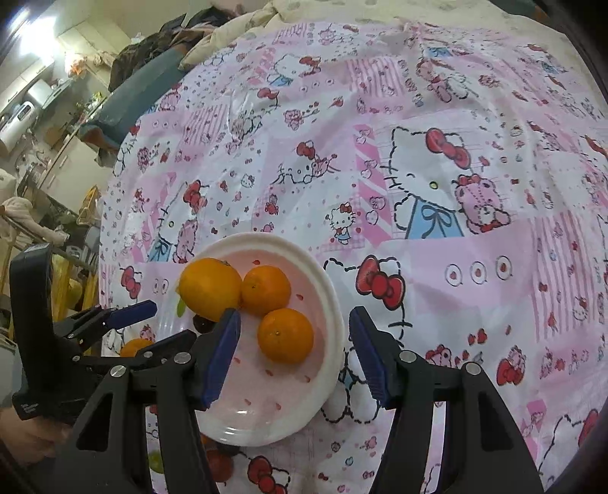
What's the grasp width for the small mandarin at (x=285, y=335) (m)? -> 0.044 m.
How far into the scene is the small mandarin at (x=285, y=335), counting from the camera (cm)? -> 16.4 cm.
